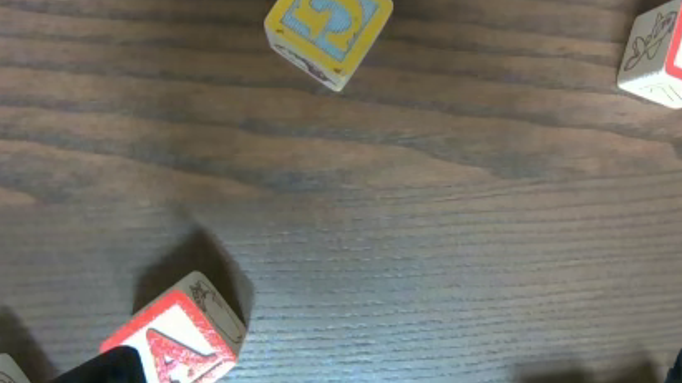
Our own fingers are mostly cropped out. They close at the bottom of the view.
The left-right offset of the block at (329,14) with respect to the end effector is 2.2 cm left.
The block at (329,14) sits 16.6 cm from the camera.
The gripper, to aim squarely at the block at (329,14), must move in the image up.
